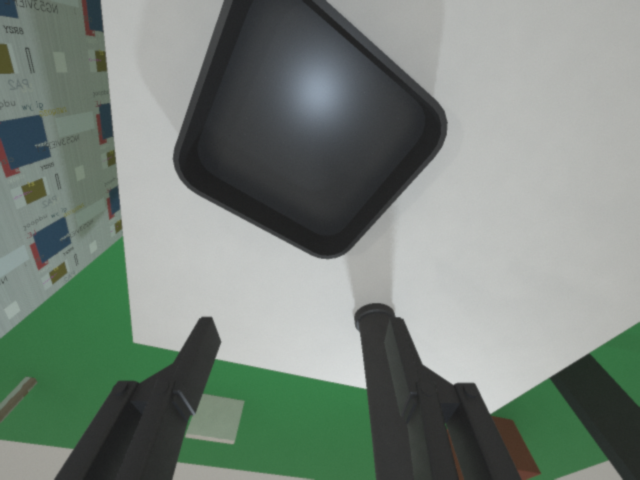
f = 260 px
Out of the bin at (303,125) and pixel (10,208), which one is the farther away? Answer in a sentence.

When the bin at (303,125) and pixel (10,208) are compared by camera distance, the farther is pixel (10,208).

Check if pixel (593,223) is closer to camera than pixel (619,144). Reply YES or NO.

NO

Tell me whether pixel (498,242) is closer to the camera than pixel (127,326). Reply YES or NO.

YES

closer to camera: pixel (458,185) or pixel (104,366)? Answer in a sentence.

Between pixel (458,185) and pixel (104,366), the one that comes first in depth is pixel (458,185).

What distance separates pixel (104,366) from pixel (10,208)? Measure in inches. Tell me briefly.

Going straight from pixel (104,366) to pixel (10,208) covers 86.7 inches.

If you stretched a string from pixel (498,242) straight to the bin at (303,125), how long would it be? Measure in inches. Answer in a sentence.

A string stretched from pixel (498,242) to the bin at (303,125) would measure 15.3 inches.

